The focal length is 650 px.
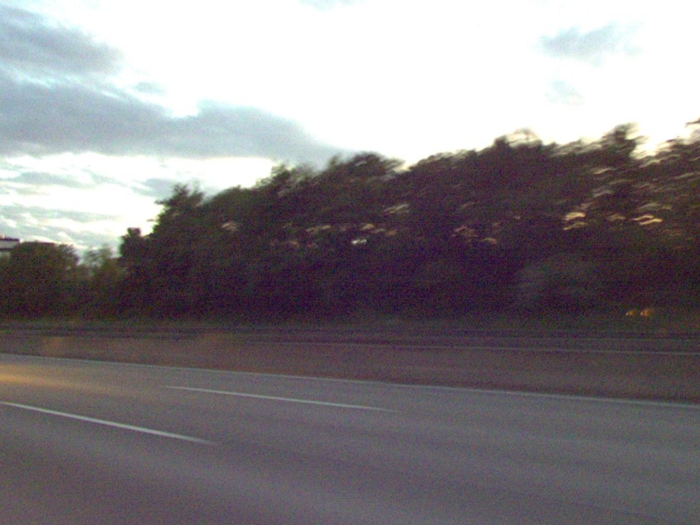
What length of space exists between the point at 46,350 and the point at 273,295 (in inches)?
1091

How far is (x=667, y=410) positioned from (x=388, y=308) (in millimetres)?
38691

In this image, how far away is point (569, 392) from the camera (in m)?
12.6

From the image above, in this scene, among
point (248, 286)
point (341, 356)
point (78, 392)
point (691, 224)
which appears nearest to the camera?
point (78, 392)

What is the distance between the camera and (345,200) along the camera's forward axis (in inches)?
2110

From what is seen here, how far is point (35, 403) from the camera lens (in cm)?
1195

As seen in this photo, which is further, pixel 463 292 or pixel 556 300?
pixel 463 292

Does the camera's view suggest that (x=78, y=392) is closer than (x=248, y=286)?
Yes

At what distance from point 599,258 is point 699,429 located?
106 feet

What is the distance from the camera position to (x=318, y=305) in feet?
175

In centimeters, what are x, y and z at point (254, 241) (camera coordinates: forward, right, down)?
(6672, -969, -197)

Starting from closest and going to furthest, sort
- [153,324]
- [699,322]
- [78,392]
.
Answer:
[78,392]
[699,322]
[153,324]

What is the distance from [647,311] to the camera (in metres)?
35.6

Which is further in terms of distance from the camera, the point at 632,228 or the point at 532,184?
the point at 532,184

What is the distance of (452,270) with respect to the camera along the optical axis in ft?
145

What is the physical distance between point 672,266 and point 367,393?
96.7 feet

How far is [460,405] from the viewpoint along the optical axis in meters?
11.1

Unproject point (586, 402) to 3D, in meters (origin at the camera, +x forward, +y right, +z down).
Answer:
(11.24, 4.15, 2.39)

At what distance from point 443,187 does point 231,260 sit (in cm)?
2761

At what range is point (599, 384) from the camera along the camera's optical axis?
12.3 m

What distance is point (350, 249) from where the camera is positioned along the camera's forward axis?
5386 cm

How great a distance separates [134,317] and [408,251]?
3973 centimetres

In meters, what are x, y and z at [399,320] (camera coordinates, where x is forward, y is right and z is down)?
(46.34, 3.53, 4.01)
